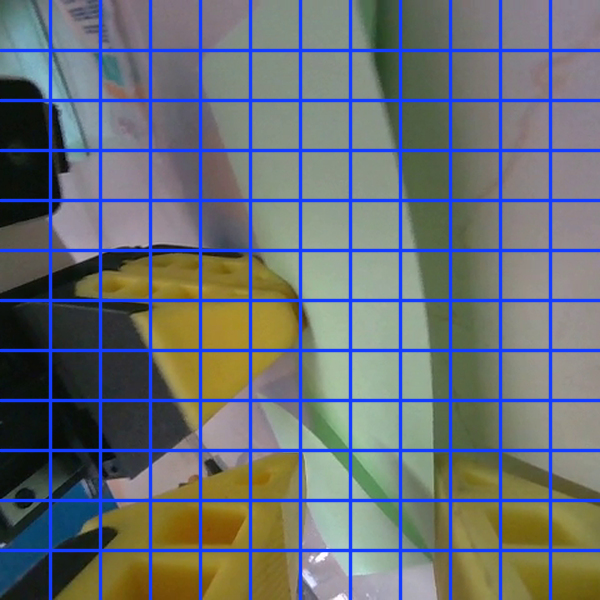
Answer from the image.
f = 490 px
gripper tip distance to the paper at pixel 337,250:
4.7 centimetres.
